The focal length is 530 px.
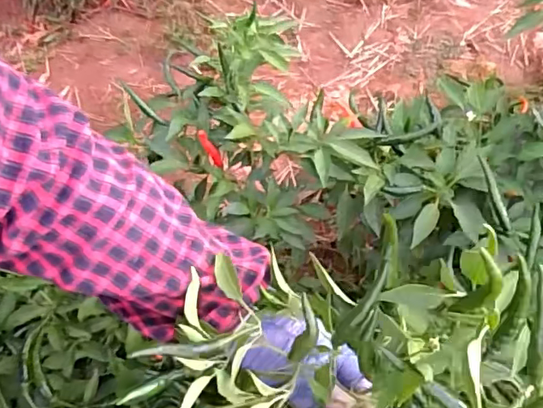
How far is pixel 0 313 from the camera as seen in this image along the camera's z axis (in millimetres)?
527

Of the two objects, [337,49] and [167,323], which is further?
[337,49]

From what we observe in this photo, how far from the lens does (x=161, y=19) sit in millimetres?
1222

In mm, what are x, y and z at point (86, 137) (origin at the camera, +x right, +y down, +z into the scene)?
(-118, -43, 338)

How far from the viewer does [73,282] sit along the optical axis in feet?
1.16

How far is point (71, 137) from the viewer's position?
33.6 centimetres

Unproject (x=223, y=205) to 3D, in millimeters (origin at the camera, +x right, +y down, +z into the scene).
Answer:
(-54, 2, 601)

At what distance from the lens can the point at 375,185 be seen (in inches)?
20.84

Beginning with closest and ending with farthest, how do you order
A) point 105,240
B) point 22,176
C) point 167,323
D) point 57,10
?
point 22,176
point 105,240
point 167,323
point 57,10

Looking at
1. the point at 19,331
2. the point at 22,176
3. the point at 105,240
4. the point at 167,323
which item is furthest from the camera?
the point at 19,331

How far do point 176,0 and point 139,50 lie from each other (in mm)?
143

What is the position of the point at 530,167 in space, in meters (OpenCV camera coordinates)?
(0.301, -0.043, 0.621)

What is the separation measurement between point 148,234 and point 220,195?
0.815 feet

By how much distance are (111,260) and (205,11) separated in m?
1.00

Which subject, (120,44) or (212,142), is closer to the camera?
(212,142)

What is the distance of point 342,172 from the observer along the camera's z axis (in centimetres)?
58.8

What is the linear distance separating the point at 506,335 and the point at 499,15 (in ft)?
3.85

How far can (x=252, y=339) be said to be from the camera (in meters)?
0.36

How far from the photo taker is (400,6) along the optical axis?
4.260 feet

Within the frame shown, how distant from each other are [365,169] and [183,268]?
251 millimetres

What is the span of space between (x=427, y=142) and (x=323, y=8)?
2.637ft

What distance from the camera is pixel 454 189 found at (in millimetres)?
565

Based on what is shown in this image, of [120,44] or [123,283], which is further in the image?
[120,44]
